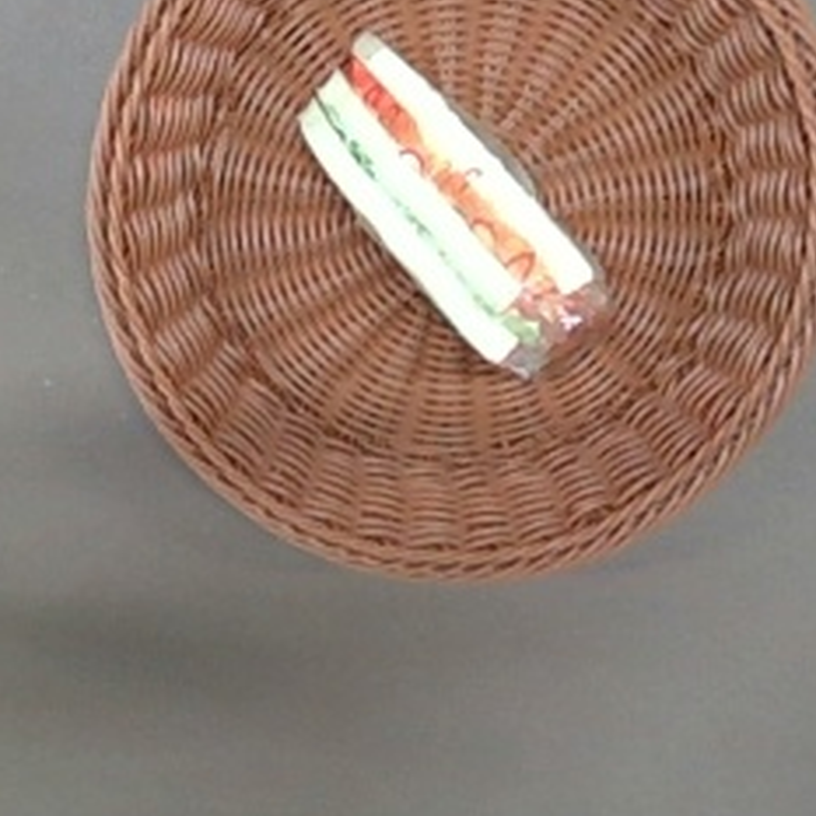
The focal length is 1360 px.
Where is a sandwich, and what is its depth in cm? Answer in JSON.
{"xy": [446, 204], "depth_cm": 48.5}
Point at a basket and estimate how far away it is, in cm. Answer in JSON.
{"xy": [222, 316], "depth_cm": 58.2}
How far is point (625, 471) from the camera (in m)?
0.57
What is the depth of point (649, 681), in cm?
63.7
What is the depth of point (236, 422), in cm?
57.5
